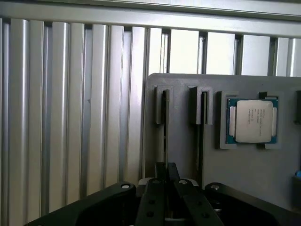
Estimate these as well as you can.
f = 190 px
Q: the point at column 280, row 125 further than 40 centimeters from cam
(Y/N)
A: N
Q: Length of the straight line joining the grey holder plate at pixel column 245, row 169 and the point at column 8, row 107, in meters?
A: 0.25 meters
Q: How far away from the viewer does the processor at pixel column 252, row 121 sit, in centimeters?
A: 18 centimeters
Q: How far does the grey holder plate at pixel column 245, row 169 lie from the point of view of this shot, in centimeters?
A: 20 centimeters
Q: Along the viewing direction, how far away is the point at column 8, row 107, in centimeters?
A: 19 centimeters
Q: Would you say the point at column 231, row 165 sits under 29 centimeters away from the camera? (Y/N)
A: Y
